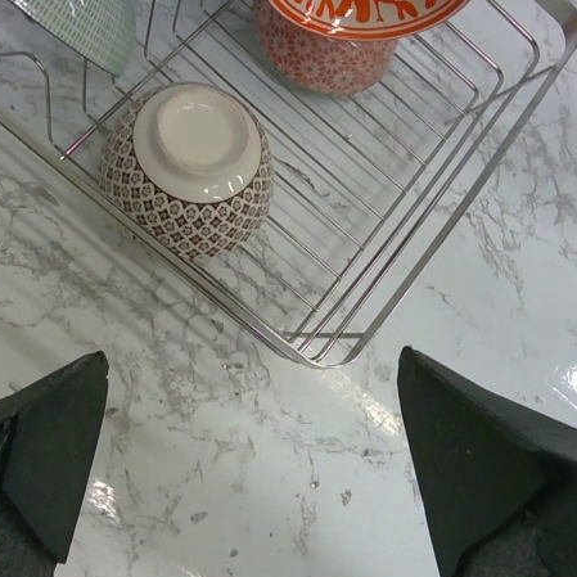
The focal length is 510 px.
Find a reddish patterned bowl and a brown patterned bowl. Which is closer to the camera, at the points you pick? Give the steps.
Reddish patterned bowl: at (328, 66), depth ≈ 35.3 cm
Brown patterned bowl: at (185, 157), depth ≈ 27.6 cm
Compare the depths: 27.6 < 35.3
Closer to the camera: brown patterned bowl
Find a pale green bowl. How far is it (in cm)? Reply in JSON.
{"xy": [93, 21], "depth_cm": 26.1}
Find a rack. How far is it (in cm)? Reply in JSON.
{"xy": [382, 168], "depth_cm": 39.8}
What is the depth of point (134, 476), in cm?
32.5
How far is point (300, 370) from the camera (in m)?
0.362
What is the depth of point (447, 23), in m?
0.446
